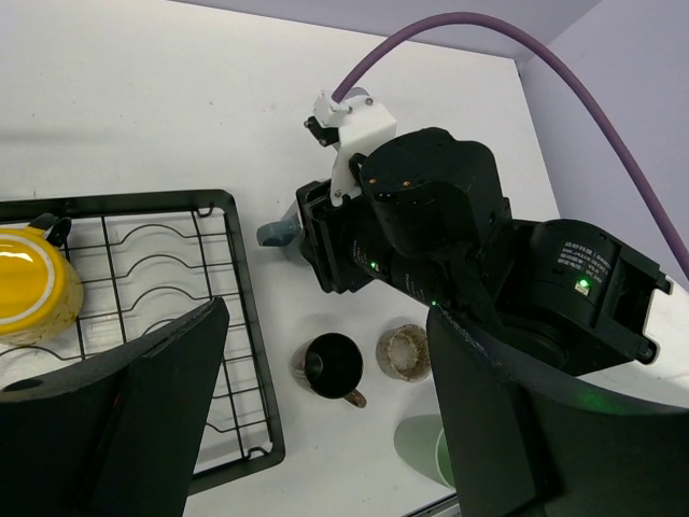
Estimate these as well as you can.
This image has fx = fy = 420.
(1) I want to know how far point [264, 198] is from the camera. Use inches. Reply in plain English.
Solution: The distance between the lens and point [264, 198] is 21.2 in.
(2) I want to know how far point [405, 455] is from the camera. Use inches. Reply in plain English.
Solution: The distance between the lens and point [405, 455] is 20.2 in.
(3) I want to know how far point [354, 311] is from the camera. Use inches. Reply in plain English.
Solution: The distance between the lens and point [354, 311] is 21.9 in.
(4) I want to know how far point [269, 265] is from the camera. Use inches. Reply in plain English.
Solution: The distance between the lens and point [269, 265] is 20.5 in.
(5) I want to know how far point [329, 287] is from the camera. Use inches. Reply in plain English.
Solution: The distance between the lens and point [329, 287] is 14.8 in.
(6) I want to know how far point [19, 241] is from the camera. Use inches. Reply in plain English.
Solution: The distance between the lens and point [19, 241] is 12.7 in.
